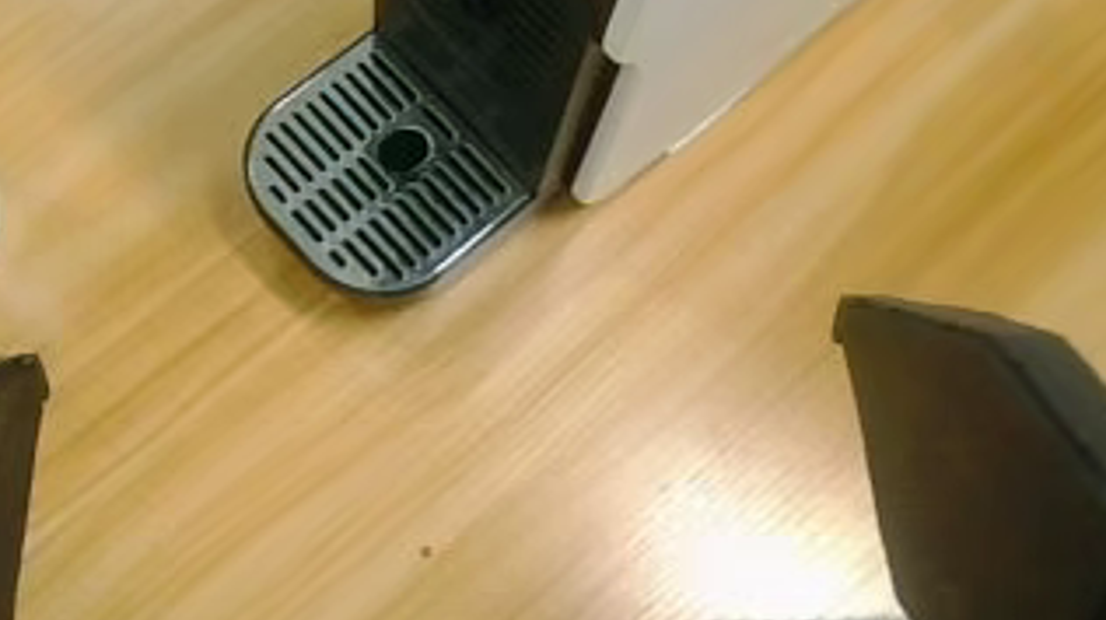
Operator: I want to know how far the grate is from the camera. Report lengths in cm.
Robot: 35.3 cm
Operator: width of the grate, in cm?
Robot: 8.5 cm
